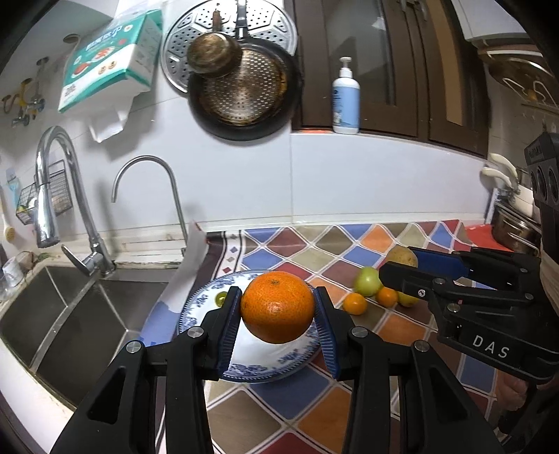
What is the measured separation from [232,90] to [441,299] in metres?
0.414

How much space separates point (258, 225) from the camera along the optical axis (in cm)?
48.7

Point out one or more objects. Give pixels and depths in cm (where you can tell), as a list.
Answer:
- pot (514, 230)
- yellow-green fruit (407, 298)
- blue-and-white plate (252, 363): 22.7 cm
- small green fruit (220, 298)
- green apple (367, 281): 31.1 cm
- checkered cloth (314, 411): 17.1 cm

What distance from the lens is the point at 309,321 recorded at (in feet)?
0.350

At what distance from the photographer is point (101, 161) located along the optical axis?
39.1 cm

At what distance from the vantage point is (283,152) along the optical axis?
1.386 ft

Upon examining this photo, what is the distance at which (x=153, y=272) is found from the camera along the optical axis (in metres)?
0.439

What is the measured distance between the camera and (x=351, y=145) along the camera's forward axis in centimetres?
41.7

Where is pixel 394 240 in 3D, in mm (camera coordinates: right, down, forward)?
(293, 7, 474)

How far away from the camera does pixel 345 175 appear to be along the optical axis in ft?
1.471

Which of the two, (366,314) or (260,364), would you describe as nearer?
(260,364)

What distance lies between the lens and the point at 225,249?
481mm

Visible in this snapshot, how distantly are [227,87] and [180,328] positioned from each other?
410mm

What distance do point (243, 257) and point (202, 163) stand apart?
22.3 centimetres

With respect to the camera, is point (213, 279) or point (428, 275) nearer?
point (428, 275)

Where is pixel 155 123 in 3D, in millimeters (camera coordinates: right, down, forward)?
(-267, -251, 369)

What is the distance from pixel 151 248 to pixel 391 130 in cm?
70.3

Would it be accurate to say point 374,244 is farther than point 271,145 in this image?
Yes
